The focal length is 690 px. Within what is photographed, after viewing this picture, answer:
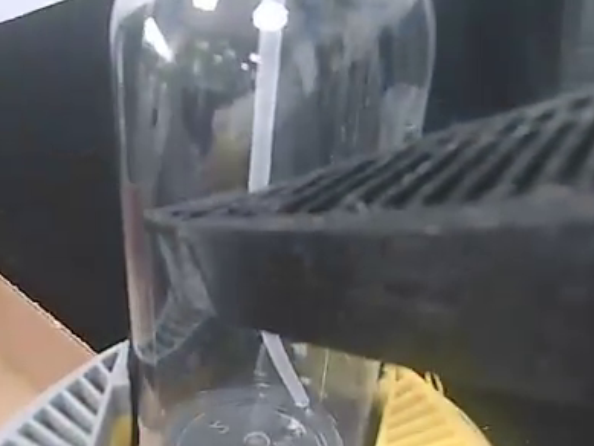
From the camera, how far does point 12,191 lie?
15.02 inches

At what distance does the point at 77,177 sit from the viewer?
397 millimetres

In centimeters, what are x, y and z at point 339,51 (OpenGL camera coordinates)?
(0.5, 2.2, -9.1)

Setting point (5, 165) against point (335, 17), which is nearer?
point (335, 17)

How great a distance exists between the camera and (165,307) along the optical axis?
10.6 centimetres

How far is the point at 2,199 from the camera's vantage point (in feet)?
1.232

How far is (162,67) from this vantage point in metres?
0.093

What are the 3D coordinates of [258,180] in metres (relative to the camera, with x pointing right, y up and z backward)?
(-0.005, 0.006, -0.096)

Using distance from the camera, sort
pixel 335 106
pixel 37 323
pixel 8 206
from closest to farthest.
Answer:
pixel 335 106 < pixel 37 323 < pixel 8 206

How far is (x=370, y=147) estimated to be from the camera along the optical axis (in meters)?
0.100

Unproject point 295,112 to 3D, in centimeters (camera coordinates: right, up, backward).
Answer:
(0.0, 1.5, -9.3)

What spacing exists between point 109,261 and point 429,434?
26.1 cm

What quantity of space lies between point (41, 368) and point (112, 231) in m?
0.131

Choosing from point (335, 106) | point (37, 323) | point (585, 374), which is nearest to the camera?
point (585, 374)

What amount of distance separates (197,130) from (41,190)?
0.319 metres

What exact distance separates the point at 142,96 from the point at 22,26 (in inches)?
19.41

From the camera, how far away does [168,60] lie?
3.62 inches

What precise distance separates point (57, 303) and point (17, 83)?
9.00 inches

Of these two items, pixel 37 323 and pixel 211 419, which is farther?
pixel 37 323

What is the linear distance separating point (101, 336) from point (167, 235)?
0.719 feet

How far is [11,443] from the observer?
97 millimetres

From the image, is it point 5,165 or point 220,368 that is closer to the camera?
point 220,368

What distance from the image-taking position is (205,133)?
95mm
